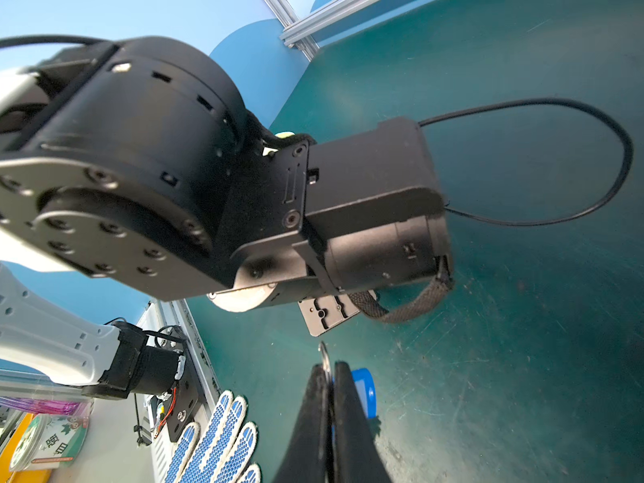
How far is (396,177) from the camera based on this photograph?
0.336ft

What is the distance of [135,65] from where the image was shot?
3.73 inches

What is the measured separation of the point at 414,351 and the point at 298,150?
0.21m

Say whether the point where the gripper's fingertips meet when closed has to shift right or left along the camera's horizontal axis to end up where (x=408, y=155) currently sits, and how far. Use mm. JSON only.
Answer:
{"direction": "right", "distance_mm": 33}

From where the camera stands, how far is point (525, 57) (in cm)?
30.1

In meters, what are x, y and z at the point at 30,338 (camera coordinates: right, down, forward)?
(-0.288, 0.089, 0.282)

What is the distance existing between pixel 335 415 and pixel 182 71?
12.0cm

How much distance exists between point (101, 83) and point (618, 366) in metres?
0.30

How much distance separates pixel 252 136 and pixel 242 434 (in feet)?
1.10

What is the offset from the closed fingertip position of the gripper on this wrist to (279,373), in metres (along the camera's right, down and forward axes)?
(-0.053, 0.107, 0.248)

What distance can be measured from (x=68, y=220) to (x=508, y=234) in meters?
0.29

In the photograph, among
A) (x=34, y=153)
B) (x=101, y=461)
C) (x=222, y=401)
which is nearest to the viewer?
(x=34, y=153)

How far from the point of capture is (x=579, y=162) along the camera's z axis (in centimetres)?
22.5

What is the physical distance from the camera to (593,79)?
0.24 metres

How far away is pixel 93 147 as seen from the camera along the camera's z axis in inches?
3.16

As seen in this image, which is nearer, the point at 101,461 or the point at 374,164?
the point at 374,164

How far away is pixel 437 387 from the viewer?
0.23 meters

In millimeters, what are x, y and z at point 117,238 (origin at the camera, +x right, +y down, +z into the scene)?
(-68, -1, 91)

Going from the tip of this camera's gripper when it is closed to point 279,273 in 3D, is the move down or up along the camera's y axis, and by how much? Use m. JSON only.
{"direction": "up", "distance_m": 0.030}

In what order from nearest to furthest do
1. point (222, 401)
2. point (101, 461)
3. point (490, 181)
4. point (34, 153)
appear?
point (34, 153) → point (490, 181) → point (222, 401) → point (101, 461)

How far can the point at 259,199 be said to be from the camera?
0.12 m

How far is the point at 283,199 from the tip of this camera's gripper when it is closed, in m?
0.07

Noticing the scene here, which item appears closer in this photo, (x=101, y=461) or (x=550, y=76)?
(x=550, y=76)

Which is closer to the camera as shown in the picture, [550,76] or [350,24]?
[550,76]

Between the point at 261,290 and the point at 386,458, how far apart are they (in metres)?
0.19

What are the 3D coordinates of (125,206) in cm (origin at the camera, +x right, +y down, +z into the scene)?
(-6.3, -1.1, 8.8)

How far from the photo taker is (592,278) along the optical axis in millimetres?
193
